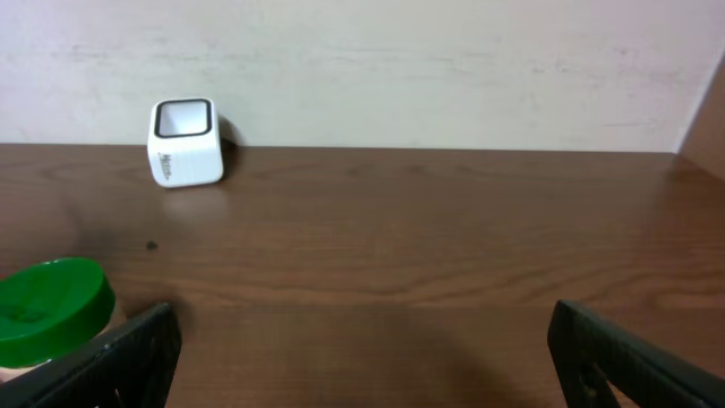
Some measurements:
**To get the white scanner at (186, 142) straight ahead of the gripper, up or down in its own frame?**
Down.

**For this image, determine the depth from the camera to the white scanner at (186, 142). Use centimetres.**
46.7 cm.

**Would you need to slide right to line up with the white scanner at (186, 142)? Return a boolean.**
False

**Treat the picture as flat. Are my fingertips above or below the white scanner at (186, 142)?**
Below.

